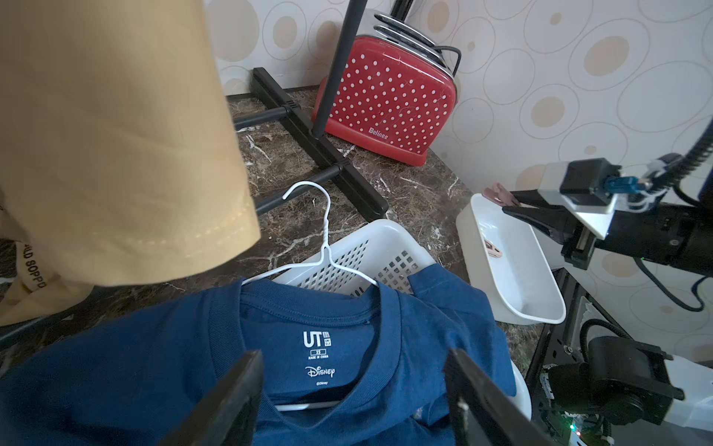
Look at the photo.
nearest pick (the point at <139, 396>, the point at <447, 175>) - the point at <139, 396>
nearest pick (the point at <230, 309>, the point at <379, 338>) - the point at <230, 309>
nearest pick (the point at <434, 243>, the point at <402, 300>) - the point at <402, 300>
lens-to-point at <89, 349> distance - 6.1 inches
